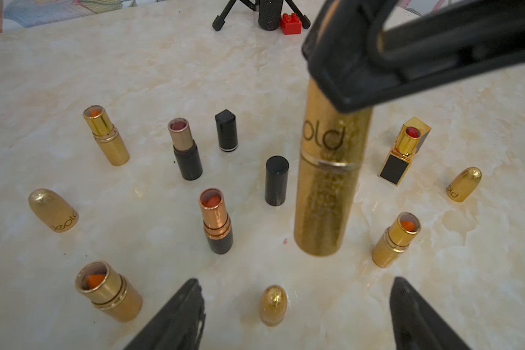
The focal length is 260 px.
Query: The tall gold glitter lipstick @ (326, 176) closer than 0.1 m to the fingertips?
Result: yes
